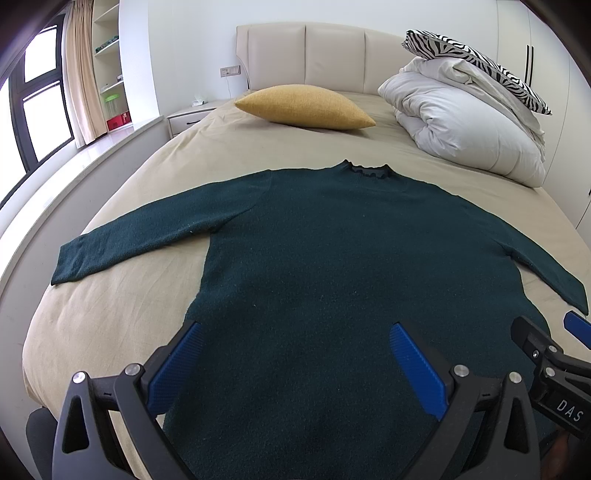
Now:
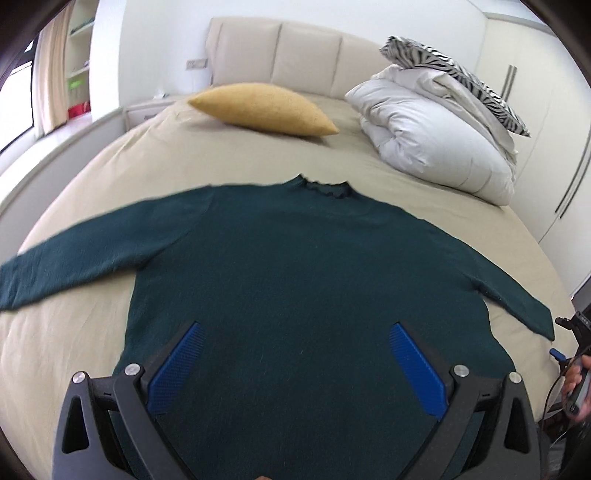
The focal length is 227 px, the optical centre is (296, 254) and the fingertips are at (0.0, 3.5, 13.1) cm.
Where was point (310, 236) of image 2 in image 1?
[358, 207]
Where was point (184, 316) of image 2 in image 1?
[253, 268]
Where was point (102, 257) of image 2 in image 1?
[177, 226]
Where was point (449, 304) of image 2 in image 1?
[483, 266]
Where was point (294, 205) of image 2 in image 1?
[342, 184]
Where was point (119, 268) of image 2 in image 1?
[194, 232]
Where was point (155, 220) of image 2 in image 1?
[223, 197]
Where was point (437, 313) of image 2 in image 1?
[472, 272]
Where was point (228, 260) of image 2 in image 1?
[291, 224]
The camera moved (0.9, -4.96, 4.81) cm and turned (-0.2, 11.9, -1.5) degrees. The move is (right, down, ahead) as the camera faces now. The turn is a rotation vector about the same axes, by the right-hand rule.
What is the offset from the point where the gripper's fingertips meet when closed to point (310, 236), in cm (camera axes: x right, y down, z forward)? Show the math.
Match in image 1: (358, 207)
Lens distortion: too large to triangulate
Depth by eye: about 30.0 cm
Right of the camera = (x - centre x) * depth / focal length = (310 - 296) * 30.0 / 227 = 1.9 cm
Down from the camera = (y - centre y) * depth / focal length = (236 - 254) * 30.0 / 227 = -2.4 cm
From the fingertips = (right, down, depth) - fingertips = (1.9, -2.4, 30.0) - (0.0, 3.5, 13.1) = (1.9, -5.9, 16.9) cm
Would the fingertips close on that exact spot? no
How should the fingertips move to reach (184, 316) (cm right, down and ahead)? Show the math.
Match in image 1: (253, 268)
Lens distortion: too large to triangulate
Depth by eye: about 18.9 cm
Right of the camera: about -10.5 cm
Down from the camera: about 5.8 cm
From the fingertips = (right, down, depth) - fingertips = (-10.5, 5.8, 18.9) - (0.0, 3.5, 13.1) = (-10.5, 2.3, 5.8) cm
Would the fingertips close on that exact spot? no
